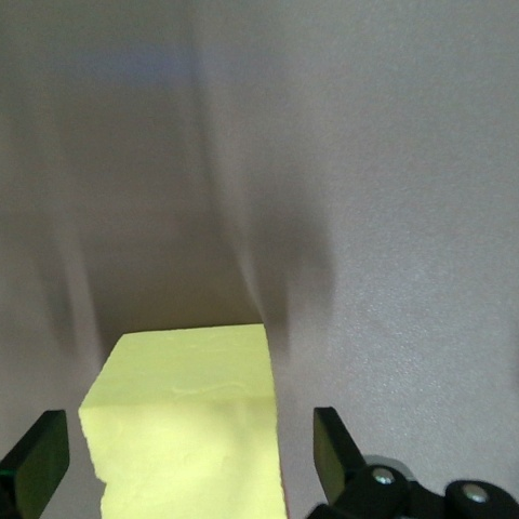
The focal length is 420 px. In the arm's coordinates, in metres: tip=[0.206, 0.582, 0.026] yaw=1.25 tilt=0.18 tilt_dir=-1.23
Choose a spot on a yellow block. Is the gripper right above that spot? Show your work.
Yellow block: at (178, 408)
Going straight down, the gripper lands at: (191, 413)
Offset right in the image ≈ 0.004 m
Offset up in the image ≈ 0.023 m
Image right, in the arm's axes = (cos(yaw), sin(yaw)) = (cos(1.25), sin(1.25)) = (0.315, 0.949)
Image up, in the arm's axes = (-sin(yaw), cos(yaw)) = (-0.949, 0.315)
Move = offset right · image right + offset up · image up = 0.004 · (0.315, 0.949) + 0.023 · (-0.949, 0.315) = (-0.021, 0.011) m
Goal = tip + move = (0.206, 0.582) + (-0.021, 0.011) = (0.185, 0.593) m
Length of the move = √((-0.021)² + 0.011²) = 0.024 m
Lined up (within 0.02 m)? 0.024 ≥ 0.02, so no
